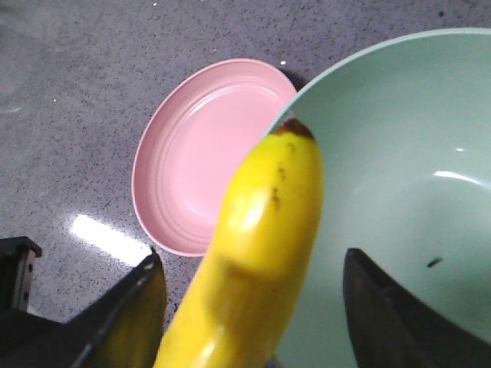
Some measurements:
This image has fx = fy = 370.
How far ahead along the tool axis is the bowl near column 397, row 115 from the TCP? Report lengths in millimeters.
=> about 145 mm
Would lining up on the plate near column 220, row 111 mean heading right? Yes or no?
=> no
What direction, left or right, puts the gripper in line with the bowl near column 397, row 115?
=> right
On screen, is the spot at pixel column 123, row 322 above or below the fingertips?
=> below
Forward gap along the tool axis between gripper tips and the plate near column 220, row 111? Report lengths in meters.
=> about 0.29 m
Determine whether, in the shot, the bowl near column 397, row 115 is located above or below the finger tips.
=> above
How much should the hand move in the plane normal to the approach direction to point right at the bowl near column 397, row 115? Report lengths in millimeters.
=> right 99 mm, up 21 mm
